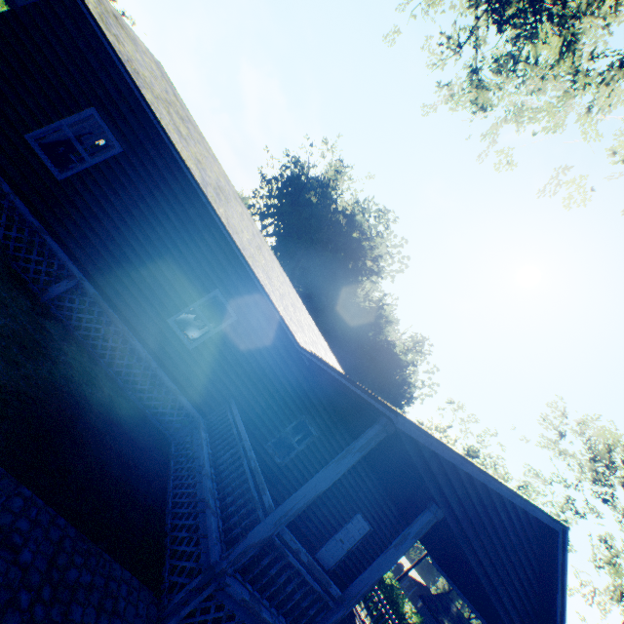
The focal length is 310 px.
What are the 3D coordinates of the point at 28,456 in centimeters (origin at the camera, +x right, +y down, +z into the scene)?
(-387, 198, 426)

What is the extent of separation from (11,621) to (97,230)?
7.18 m

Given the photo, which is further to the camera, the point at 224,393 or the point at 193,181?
the point at 224,393

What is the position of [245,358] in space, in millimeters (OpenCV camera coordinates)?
(-2020, 1401, 9438)

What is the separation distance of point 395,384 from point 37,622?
41570 mm

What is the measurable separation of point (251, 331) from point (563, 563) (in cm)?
960

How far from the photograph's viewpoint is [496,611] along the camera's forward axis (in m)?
7.71

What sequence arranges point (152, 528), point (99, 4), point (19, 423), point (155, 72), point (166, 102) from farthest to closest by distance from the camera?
point (155, 72)
point (166, 102)
point (99, 4)
point (152, 528)
point (19, 423)

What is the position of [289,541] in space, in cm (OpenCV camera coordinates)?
(-37, 373, 507)

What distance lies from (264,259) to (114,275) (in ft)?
14.8

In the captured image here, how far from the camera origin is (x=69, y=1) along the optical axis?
6832 mm

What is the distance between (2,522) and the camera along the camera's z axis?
11.2ft

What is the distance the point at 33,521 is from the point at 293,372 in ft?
22.9

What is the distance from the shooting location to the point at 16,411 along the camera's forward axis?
15.0 feet

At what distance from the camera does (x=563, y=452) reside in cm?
1998

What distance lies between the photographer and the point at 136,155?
7.68 meters

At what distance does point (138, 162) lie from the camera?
7.73 m

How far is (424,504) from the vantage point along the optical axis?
24.0 ft

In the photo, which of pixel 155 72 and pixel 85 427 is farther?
pixel 155 72

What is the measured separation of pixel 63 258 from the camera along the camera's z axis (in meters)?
7.34

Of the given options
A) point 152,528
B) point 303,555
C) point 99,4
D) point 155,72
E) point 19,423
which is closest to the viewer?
point 19,423

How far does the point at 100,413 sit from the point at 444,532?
8.22 meters

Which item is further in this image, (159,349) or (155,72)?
(155,72)
